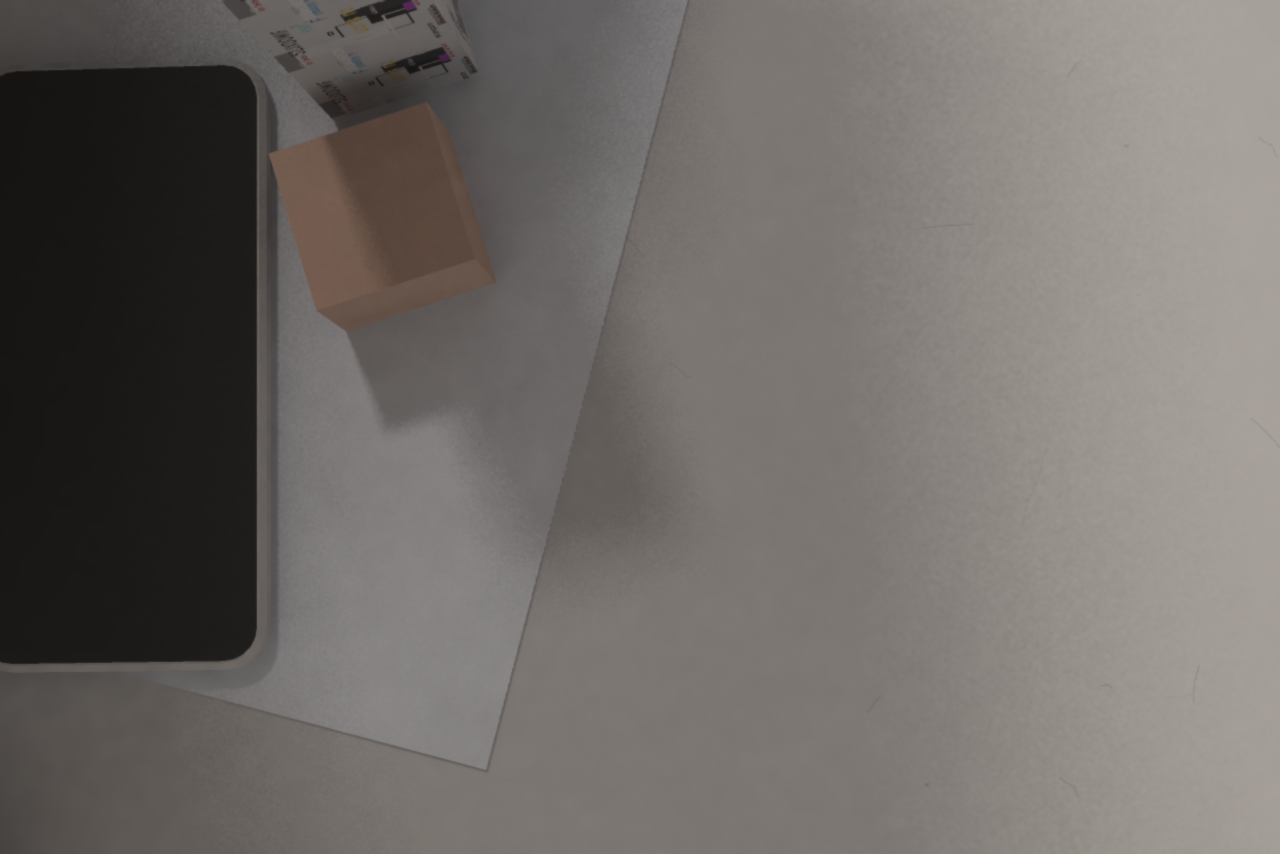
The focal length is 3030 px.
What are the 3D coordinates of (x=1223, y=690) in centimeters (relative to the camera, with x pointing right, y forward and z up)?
(13.6, 70.7, -6.1)

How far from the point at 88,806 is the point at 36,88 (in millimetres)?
174

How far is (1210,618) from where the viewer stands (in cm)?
70.9

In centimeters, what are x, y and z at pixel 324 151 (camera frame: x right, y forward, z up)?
(-7.2, 69.6, 6.3)

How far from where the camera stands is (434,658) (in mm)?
722

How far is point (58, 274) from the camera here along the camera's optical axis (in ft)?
2.393

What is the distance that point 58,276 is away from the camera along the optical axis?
2.393 feet

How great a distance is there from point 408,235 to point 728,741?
0.141 m

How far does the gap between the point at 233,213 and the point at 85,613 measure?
10.2 centimetres

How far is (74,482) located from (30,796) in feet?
0.250

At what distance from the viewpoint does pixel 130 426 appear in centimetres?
72.5

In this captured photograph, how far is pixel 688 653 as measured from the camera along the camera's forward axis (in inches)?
28.27

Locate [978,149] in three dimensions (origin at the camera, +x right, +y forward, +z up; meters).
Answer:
(0.081, 0.724, 0.066)

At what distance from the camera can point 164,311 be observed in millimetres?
727

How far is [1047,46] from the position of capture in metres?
0.725

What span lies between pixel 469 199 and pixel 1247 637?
0.211 meters

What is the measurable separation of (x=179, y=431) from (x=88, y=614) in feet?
0.159

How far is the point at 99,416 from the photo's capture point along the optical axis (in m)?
0.725
